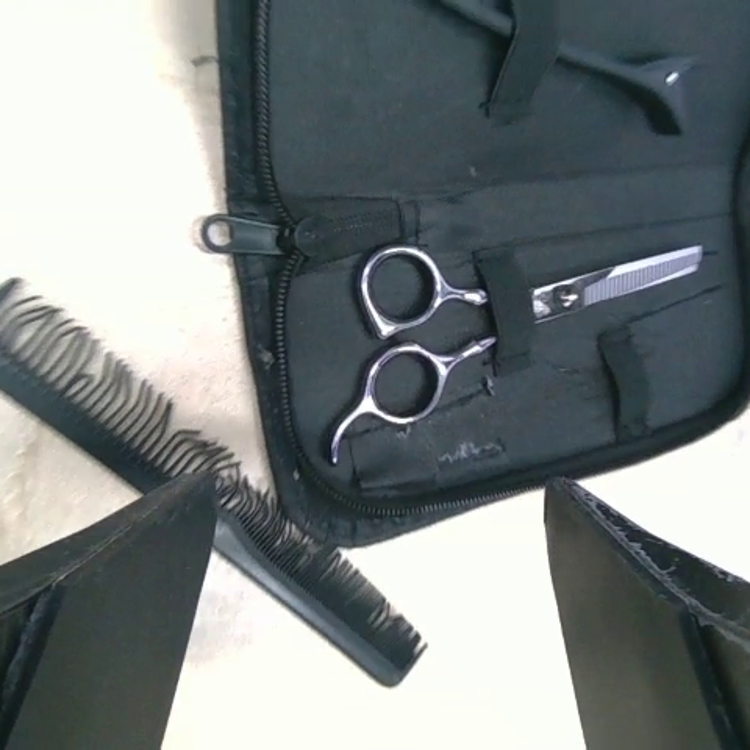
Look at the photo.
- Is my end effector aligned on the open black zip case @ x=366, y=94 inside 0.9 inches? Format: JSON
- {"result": false}
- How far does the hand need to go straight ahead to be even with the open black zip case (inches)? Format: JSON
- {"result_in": 3.7}
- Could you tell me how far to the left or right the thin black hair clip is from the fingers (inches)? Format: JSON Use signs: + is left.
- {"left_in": -2.4}
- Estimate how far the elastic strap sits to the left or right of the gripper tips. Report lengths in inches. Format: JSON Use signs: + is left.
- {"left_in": -1.6}
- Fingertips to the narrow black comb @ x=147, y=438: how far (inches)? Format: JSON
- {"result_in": 2.9}
